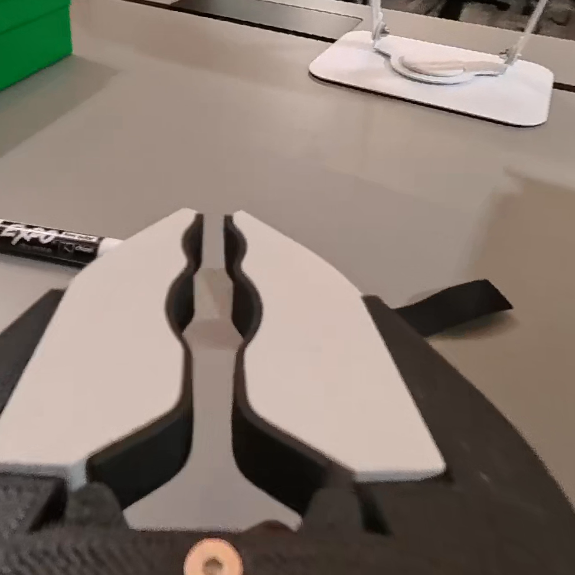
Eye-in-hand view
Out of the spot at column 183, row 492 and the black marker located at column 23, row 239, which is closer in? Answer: spot at column 183, row 492
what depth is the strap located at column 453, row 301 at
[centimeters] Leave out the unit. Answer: 27.1
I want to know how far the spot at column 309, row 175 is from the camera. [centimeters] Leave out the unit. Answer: 35.7
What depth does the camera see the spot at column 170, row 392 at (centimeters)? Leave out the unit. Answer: 7.5
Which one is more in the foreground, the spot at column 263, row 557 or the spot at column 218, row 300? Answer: spot at column 263, row 557
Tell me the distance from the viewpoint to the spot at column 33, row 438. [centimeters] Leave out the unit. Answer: 6.5
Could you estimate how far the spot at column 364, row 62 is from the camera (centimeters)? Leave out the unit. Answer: 51.4
